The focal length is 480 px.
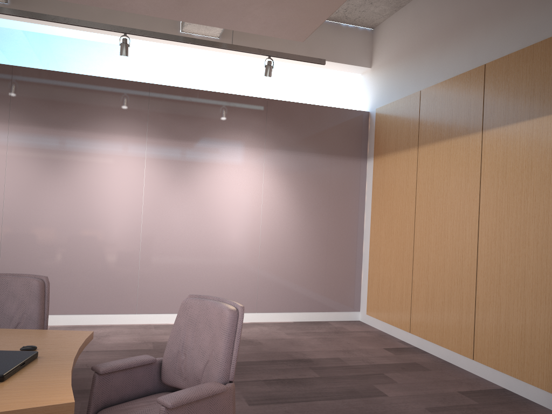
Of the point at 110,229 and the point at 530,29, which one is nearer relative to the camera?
the point at 530,29

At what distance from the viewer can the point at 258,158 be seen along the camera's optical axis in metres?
6.47

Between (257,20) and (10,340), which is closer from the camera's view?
(10,340)

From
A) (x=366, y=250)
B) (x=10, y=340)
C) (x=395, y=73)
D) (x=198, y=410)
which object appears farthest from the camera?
(x=366, y=250)

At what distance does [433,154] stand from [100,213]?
403 cm

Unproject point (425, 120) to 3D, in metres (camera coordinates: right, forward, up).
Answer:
(1.76, 5.63, 1.02)

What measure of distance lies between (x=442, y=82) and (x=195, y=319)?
13.6 ft

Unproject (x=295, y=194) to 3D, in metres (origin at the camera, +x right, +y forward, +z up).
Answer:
(0.27, 6.63, 0.18)

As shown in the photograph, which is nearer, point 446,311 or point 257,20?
point 257,20

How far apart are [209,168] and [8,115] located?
2420 mm

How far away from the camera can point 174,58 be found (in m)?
6.47

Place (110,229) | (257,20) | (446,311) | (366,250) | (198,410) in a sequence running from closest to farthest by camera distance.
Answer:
(198,410) → (257,20) → (446,311) → (110,229) → (366,250)

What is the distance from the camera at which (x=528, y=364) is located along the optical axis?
4.03 metres

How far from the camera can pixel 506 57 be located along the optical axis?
4455 millimetres

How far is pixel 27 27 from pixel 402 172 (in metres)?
5.02

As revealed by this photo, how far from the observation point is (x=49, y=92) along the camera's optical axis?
5.71 meters

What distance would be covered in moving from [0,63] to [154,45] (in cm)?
186

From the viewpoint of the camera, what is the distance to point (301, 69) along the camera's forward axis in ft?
23.1

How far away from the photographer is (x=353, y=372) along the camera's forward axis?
448cm

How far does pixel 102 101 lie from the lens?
5.88 meters

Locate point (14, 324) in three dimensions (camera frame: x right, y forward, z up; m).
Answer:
(-1.64, 3.01, -0.74)

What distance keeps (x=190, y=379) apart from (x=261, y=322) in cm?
403

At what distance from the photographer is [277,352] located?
505cm
